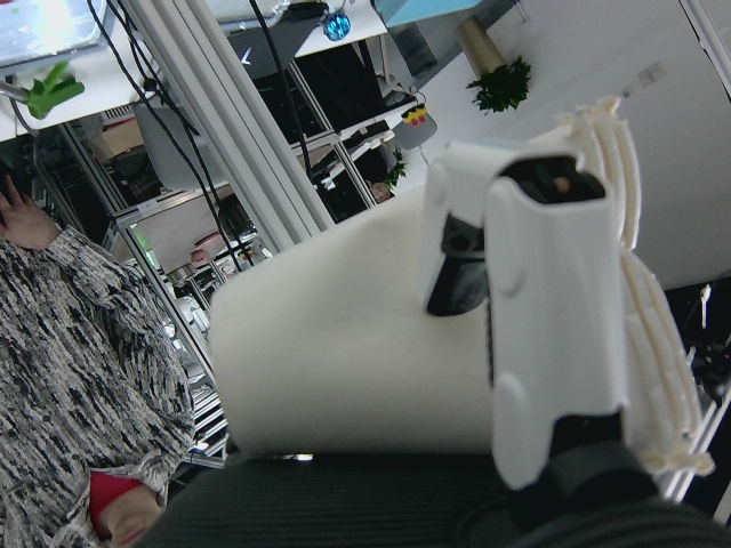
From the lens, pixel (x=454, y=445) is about 127 mm away.
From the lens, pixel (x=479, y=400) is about 124 mm away.
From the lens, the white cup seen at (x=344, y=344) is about 134 mm away.
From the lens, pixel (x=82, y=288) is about 1133 mm away.
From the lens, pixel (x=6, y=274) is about 1071 mm away.
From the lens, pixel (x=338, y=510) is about 111 mm away.
